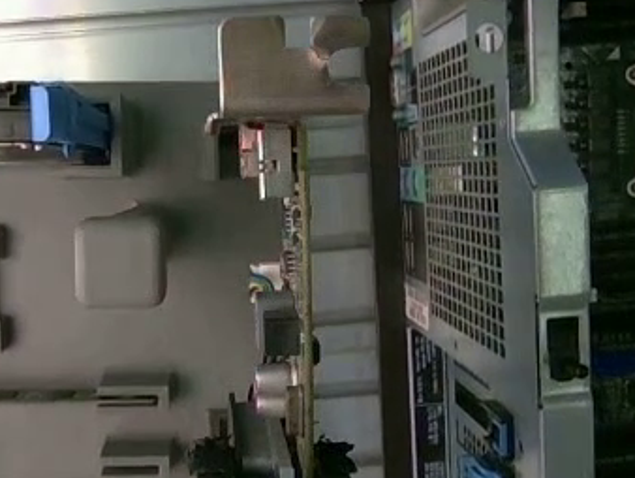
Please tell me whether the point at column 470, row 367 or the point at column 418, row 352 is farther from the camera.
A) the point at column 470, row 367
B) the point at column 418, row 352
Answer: B
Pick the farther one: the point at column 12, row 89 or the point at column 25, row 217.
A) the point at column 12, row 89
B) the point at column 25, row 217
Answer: B
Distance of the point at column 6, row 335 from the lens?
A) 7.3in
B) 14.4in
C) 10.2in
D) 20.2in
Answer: B
